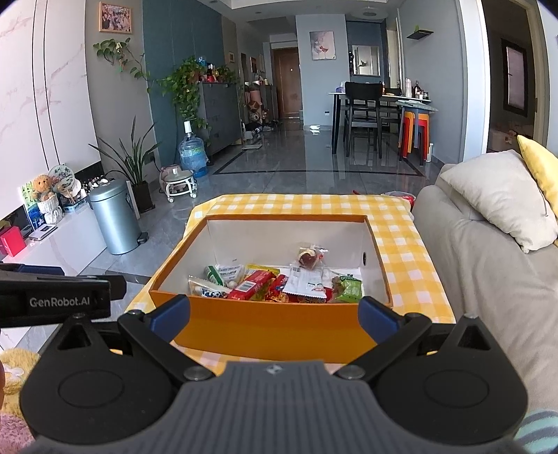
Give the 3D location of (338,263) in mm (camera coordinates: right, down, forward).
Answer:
(119, 52, 480)

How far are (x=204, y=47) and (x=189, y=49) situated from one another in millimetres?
460

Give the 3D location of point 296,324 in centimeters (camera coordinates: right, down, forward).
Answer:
(2.4, 9.8, 28.0)

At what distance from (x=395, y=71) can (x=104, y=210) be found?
15.379 ft

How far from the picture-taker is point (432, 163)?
8.147ft

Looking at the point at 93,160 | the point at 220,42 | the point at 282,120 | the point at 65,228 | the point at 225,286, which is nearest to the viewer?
the point at 225,286

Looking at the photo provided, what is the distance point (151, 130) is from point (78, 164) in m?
0.942

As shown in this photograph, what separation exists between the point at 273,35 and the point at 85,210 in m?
5.447

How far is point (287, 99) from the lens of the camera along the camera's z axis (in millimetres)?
5230

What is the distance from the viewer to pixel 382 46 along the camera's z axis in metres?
3.745

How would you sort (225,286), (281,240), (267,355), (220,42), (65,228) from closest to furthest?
(267,355)
(225,286)
(281,240)
(65,228)
(220,42)

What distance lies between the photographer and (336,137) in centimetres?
308.9

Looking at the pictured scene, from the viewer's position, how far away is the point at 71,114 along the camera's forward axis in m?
1.213

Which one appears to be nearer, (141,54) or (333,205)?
(333,205)

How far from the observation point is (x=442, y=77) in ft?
6.297

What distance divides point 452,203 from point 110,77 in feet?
7.729

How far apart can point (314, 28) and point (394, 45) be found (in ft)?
4.852

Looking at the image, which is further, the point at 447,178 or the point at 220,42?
the point at 220,42

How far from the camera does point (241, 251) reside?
49.9 cm

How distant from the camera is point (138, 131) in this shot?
1969 millimetres

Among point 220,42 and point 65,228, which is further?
point 220,42

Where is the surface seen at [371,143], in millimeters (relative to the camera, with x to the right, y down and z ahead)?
(1329, -1280, 3294)

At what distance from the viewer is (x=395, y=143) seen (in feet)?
10.929
